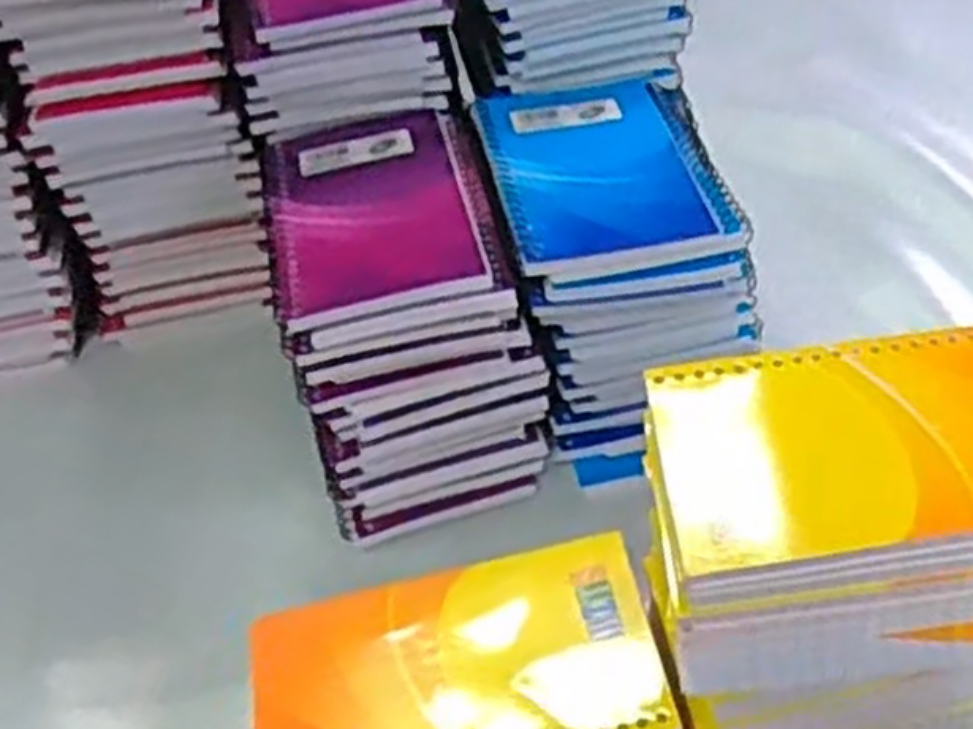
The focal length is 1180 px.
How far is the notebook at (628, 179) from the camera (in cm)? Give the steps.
Opposite edges: (475, 104), (748, 238)
Actual size: about 13.4 cm
Apparent size = sqrt((748 - 475)^2 + (238 - 104)^2) = 304 px
Depth = focal length * actual size / apparent size = 1180 * 13.4 / 304 = 52.0 cm
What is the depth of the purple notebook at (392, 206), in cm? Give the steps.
Opposite edges: (269, 239), (474, 193)
Actual size: about 9.0 cm
Apparent size = sqrt((474 - 269)^2 + (239 - 193)^2) = 210 px
Depth = focal length * actual size / apparent size = 1180 * 9.0 / 210 = 50.6 cm
